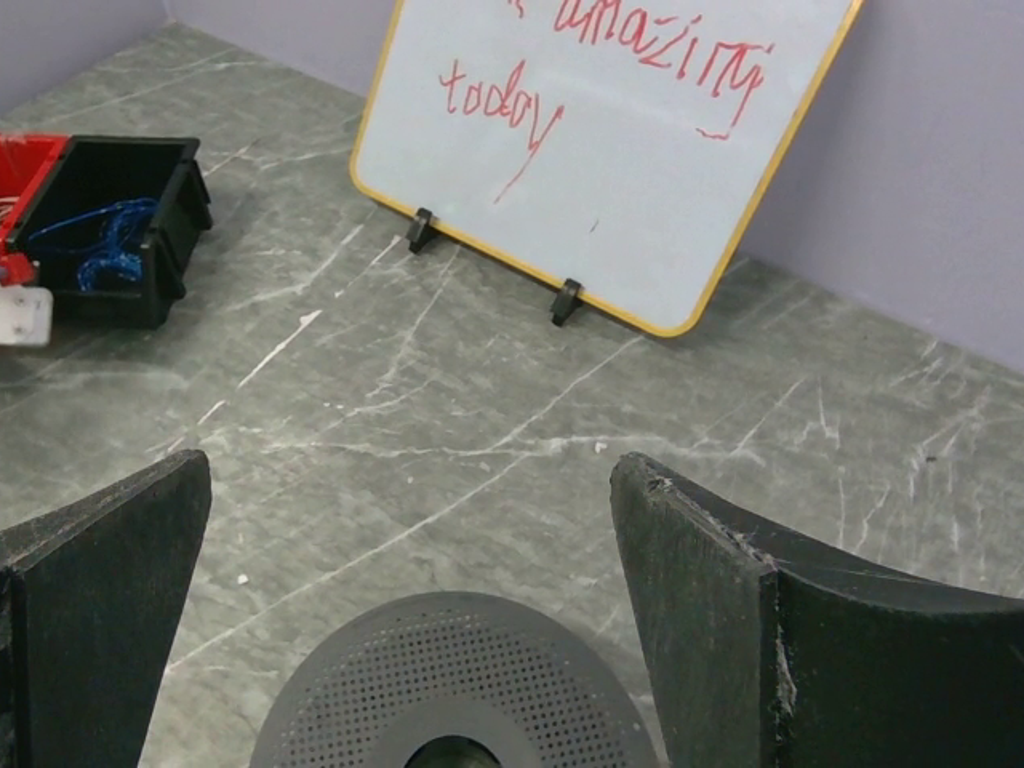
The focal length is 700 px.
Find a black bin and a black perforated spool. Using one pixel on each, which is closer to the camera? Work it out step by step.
Black bin: at (116, 168), depth ≈ 62.7 cm
Black perforated spool: at (450, 664), depth ≈ 36.0 cm
Depths: 36.0 < 62.7
Closer to the camera: black perforated spool
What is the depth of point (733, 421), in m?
0.523
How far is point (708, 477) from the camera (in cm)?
49.6
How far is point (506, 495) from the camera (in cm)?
49.1
